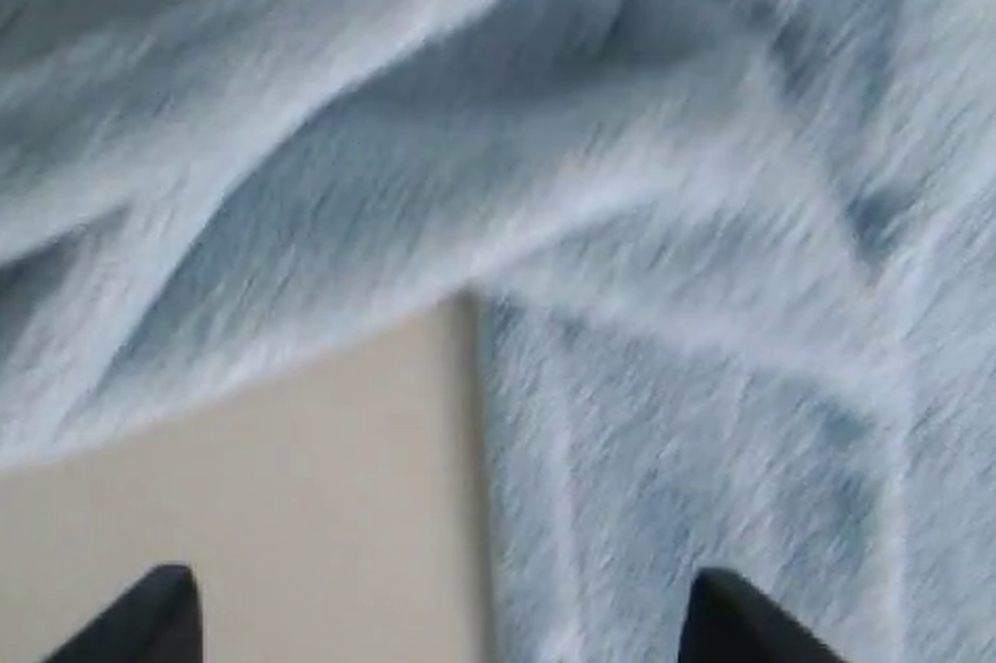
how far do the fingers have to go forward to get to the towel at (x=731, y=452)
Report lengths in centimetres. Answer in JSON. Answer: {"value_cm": 14.3}
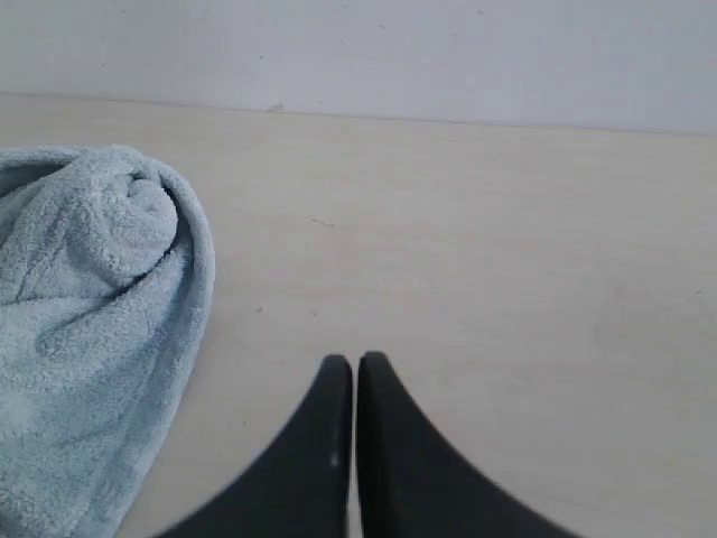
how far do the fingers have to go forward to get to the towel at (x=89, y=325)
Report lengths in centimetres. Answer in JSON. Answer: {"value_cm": 18.9}
